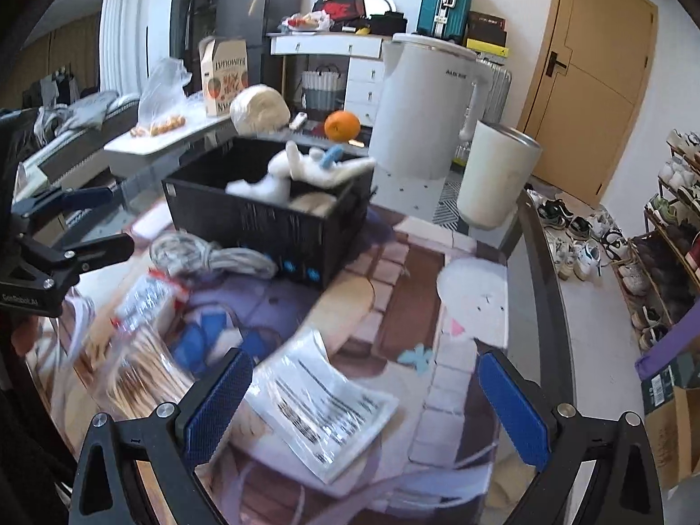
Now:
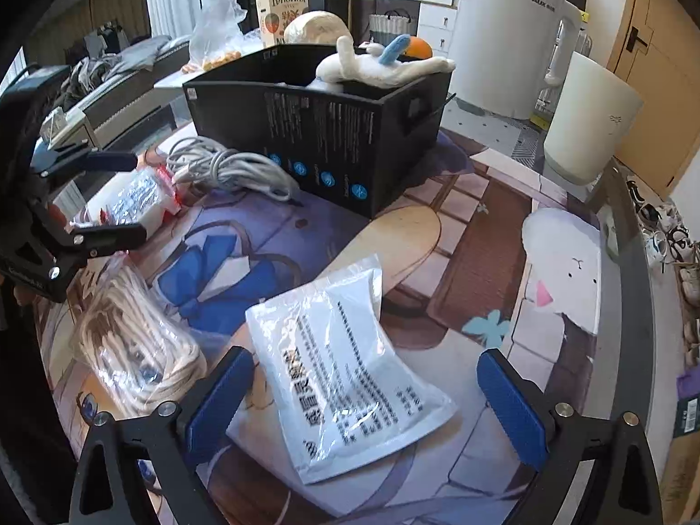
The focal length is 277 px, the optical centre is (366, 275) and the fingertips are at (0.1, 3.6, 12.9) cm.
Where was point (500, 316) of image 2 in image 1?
[424, 347]
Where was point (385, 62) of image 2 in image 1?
[325, 166]
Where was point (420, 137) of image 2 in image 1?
[353, 223]
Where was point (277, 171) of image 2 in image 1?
[260, 258]
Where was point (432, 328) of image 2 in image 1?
[377, 363]
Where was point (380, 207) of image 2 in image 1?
[328, 282]
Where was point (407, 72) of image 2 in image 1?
[341, 175]
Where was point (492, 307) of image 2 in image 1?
[418, 342]
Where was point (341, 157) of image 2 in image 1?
[299, 251]
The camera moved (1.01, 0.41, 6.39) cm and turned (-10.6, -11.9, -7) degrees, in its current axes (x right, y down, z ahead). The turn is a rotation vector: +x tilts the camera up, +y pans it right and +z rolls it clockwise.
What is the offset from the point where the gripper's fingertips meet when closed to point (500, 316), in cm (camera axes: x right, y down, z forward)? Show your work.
Same point in image 1: (424, 347)
Lens distortion: too large to triangulate
Depth by eye ≈ 13.3 cm
Right of the camera ≈ 7.1 cm
Down from the camera ≈ 2.2 cm
From the fingertips = (right, down, depth) - fingertips = (7.1, 2.2, 13.3) - (0.1, 3.6, 12.9) = (7.0, -1.4, 0.4) cm
Between the fingers? no
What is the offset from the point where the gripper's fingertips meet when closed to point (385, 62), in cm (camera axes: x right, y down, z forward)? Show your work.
Same point in image 1: (325, 166)
Lens distortion: too large to triangulate
Depth by eye ≈ 13.8 cm
Right of the camera ≈ 1.2 cm
Down from the camera ≈ -13.7 cm
From the fingertips = (right, down, depth) - fingertips = (1.2, -13.7, 13.8) - (0.1, 3.6, 12.9) = (1.1, -17.3, 0.9) cm
Between the fingers? no
